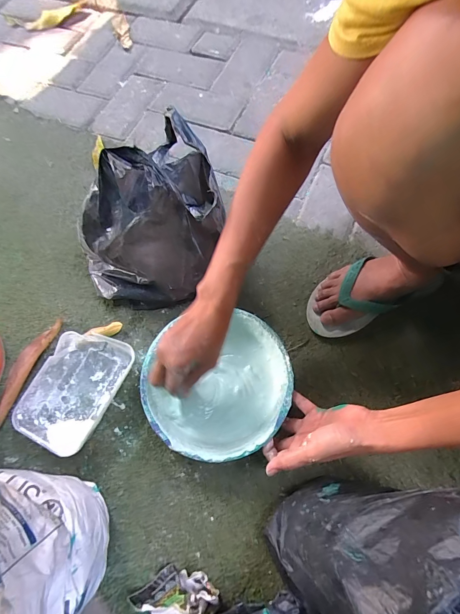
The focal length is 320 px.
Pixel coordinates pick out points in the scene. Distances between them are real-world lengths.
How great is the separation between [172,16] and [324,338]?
0.967m

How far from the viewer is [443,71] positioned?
15.5 centimetres

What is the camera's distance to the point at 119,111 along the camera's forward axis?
0.746m

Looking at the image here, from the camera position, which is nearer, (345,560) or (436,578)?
(436,578)

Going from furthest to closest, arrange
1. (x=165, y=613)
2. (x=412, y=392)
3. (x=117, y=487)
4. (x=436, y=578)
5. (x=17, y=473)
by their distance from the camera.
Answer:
(x=412, y=392) → (x=117, y=487) → (x=17, y=473) → (x=165, y=613) → (x=436, y=578)

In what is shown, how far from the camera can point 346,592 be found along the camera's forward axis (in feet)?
0.794

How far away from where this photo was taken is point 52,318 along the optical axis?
0.538m

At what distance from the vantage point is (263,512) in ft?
1.361

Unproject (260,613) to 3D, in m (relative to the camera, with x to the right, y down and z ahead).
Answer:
(0.029, 0.290, 0.292)

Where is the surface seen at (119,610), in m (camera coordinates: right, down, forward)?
(-0.135, 0.371, 0.380)

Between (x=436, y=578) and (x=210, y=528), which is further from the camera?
(x=210, y=528)

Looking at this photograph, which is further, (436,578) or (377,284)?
(377,284)

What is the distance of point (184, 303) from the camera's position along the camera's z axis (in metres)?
0.541

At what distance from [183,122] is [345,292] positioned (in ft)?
1.164

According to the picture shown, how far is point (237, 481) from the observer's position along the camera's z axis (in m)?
0.433

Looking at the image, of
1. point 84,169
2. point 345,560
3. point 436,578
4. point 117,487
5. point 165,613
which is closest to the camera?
point 436,578

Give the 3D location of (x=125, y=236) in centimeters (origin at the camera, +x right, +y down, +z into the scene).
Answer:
(-13.9, -9.3, 42.5)

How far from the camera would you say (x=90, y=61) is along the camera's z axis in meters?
0.838

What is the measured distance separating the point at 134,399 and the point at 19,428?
0.155 m

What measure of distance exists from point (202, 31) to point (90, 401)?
95.5 cm

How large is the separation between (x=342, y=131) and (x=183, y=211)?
229mm

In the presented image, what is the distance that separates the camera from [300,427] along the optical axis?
40.1cm

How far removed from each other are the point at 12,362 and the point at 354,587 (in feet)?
1.784
